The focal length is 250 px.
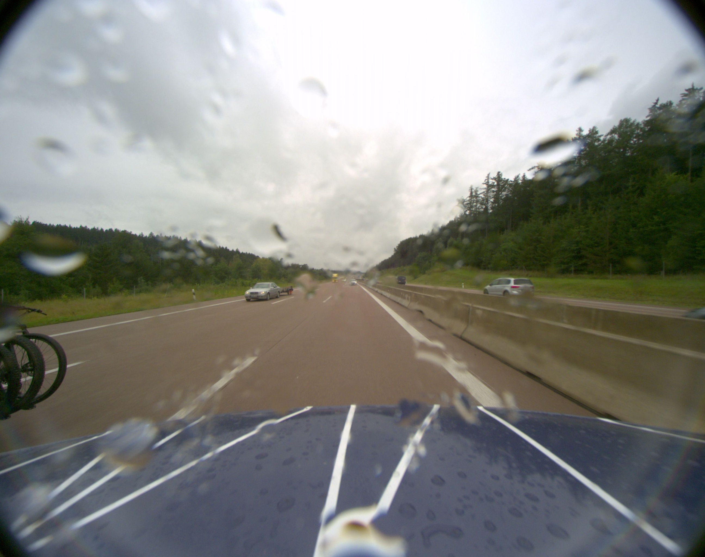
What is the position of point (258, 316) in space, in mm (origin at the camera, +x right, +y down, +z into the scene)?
(-4507, 1665, 11657)

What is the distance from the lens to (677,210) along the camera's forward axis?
90.3 ft

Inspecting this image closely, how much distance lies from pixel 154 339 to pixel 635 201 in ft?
172

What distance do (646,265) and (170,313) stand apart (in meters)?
47.8

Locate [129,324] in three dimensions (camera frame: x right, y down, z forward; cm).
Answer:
(-946, 181, 1043)

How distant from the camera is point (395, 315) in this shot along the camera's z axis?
10890 mm

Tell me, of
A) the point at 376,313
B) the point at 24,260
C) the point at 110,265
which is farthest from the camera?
the point at 110,265

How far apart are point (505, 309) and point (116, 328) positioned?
14158mm

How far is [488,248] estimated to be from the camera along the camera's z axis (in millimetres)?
69344

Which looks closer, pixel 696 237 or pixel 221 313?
pixel 221 313

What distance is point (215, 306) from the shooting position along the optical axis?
54.5 ft

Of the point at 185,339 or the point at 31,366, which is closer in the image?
the point at 31,366

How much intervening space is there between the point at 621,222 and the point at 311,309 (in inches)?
1744

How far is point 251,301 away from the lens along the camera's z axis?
19.5 meters

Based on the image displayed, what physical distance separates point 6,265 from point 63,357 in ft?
147

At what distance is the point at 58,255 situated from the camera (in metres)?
31.7

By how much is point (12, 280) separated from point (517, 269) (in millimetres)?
78672

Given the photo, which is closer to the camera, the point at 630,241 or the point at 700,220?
the point at 700,220

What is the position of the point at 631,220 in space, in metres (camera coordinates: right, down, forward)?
(35.90, -7.88, 32.05)

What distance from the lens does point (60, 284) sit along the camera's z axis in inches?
1301

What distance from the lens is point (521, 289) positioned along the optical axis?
55.0 ft

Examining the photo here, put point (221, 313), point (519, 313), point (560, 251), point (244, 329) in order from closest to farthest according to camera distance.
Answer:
point (519, 313)
point (244, 329)
point (221, 313)
point (560, 251)

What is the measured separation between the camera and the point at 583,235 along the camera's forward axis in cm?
3813
